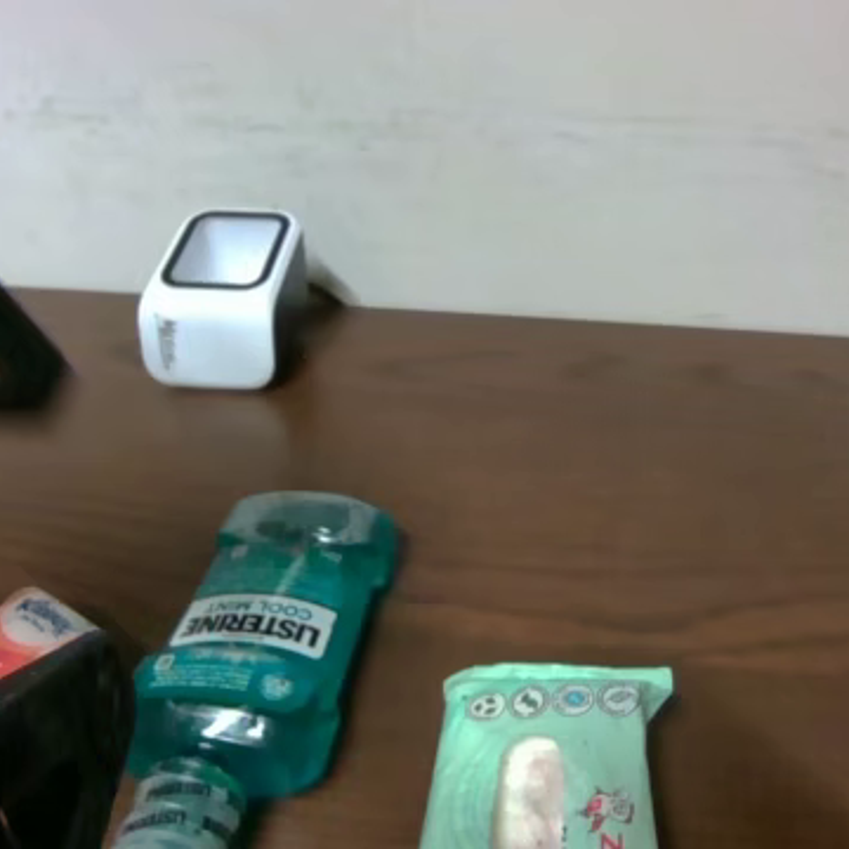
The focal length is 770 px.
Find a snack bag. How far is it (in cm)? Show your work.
Pixel: (541, 769)
Opposite edges: (437, 757), (645, 757)
Size in the image = 645 − 437 = 208 px
Actual size ≈ 6.5 cm
Distance = focal length × actual size / size in the image = 770 × 6.5 / 208 = 24.1 cm
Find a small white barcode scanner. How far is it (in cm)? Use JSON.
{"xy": [225, 291], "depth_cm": 47.8}
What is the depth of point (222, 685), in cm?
24.8
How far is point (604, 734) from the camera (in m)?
0.240
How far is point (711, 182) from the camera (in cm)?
54.7
